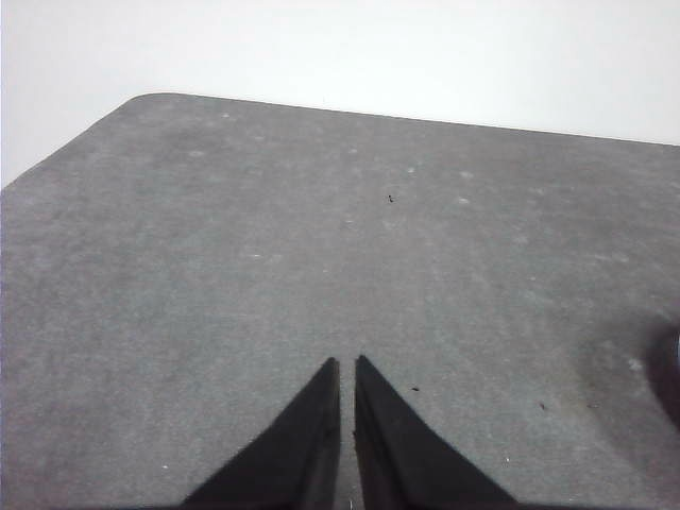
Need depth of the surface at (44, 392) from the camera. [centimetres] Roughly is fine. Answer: 25 centimetres.
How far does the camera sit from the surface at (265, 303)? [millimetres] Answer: 328 millimetres.
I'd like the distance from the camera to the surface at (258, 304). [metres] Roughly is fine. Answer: 0.33 metres.
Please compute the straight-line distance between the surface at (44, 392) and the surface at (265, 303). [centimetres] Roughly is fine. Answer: 13 centimetres.
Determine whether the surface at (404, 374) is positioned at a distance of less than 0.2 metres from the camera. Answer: Nope.
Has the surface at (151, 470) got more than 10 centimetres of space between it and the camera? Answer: Yep.
